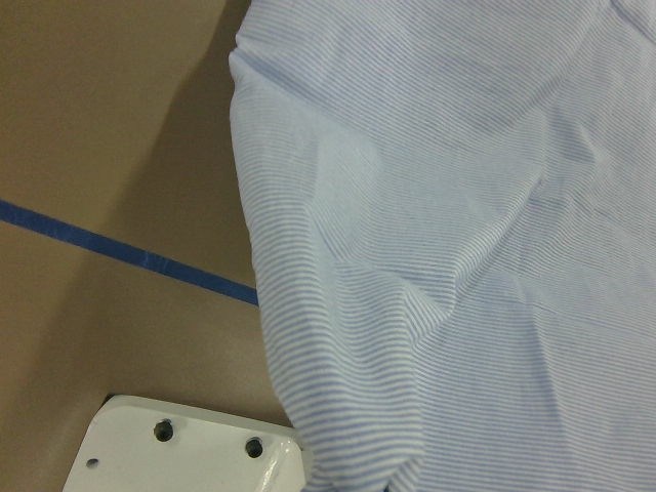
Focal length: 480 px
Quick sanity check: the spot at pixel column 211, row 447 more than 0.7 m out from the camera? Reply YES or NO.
NO
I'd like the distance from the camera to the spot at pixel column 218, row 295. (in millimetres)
~294 mm
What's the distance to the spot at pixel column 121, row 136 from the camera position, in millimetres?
~255 mm
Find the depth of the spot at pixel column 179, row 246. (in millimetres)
~279 mm
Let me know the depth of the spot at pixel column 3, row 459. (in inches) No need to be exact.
~11 in
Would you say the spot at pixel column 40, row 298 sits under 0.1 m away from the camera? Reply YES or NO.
NO
